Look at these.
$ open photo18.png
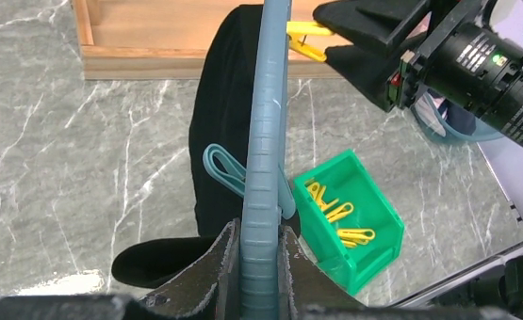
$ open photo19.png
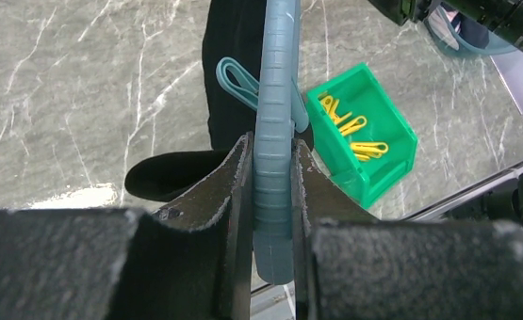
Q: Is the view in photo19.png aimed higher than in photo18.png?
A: no
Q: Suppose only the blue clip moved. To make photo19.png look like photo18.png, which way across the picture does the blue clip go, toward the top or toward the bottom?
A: toward the bottom
